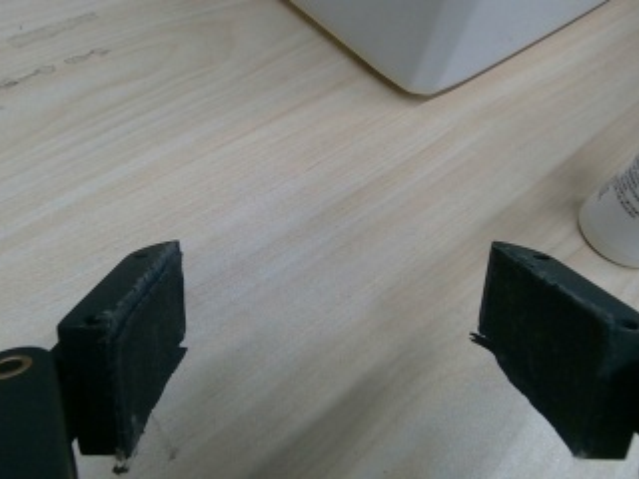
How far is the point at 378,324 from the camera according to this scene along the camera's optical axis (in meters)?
0.137

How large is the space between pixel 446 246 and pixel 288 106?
8.5cm

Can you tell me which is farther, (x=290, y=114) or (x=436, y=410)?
(x=290, y=114)

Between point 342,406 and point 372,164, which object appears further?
point 372,164

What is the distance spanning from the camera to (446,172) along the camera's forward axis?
0.172 meters

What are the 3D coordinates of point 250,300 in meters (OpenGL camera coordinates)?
(-0.022, -0.019, -0.134)

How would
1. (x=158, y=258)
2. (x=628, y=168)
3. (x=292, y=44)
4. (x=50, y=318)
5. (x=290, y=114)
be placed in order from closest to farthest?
(x=158, y=258), (x=50, y=318), (x=628, y=168), (x=290, y=114), (x=292, y=44)

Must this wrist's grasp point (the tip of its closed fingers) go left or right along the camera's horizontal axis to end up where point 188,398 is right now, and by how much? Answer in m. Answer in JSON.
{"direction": "left", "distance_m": 0.039}

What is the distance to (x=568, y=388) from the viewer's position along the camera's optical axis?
0.243 feet

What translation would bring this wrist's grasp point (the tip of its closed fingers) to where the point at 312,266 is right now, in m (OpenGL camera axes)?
(-0.006, -0.001, -0.029)

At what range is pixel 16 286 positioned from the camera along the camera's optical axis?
126 millimetres

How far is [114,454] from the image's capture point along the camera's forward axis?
0.067 m

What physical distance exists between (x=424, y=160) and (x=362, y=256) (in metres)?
0.053

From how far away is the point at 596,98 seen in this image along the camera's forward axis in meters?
0.209

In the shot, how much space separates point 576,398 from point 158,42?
0.650 ft

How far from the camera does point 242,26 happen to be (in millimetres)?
202

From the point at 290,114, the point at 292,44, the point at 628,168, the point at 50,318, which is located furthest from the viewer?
the point at 292,44

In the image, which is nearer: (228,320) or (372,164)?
(228,320)

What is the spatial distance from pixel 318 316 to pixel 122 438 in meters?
0.075

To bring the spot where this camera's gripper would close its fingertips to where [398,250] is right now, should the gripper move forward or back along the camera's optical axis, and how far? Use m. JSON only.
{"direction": "forward", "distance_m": 0.037}

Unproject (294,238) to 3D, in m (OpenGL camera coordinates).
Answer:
(-0.009, 0.000, -0.148)

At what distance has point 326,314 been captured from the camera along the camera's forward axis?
136 millimetres

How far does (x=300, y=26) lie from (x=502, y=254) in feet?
0.538

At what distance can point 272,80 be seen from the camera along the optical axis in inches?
7.30

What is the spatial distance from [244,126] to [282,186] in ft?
0.107

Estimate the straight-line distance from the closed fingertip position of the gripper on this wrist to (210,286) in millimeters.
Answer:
44

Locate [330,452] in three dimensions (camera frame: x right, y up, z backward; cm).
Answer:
(0.3, -5.7, -11.6)
